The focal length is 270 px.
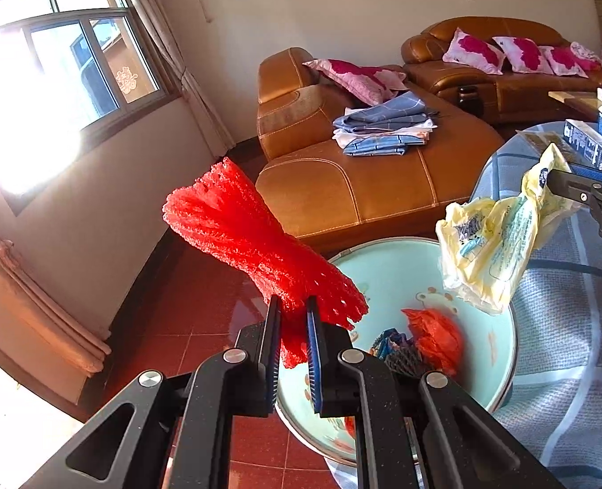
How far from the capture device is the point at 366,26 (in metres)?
1.86

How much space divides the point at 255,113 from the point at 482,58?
2152 millimetres

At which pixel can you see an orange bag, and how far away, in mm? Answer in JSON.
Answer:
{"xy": [434, 340], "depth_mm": 266}

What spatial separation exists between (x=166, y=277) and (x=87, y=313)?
1.877ft

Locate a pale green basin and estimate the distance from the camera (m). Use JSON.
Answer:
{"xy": [389, 264], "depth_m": 0.301}

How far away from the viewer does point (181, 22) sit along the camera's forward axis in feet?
5.96

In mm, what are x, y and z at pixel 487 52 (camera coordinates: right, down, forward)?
(1474, -1472, 1351)

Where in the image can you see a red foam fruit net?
(247, 246)

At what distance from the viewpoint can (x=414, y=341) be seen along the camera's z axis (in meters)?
0.30

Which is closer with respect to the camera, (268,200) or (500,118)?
(268,200)

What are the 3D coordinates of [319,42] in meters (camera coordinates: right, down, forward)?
(0.183, -1.845, 2.019)

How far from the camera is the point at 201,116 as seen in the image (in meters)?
2.24

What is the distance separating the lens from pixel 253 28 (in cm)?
192.9

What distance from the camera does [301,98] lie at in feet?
3.73

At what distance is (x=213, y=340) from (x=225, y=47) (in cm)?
250.1

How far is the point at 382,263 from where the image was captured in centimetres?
30.3

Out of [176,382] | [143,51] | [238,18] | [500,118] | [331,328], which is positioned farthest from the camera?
[238,18]

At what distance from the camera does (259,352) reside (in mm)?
84

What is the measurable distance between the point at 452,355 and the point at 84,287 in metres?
1.45

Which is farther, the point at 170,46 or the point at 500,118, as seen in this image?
the point at 170,46
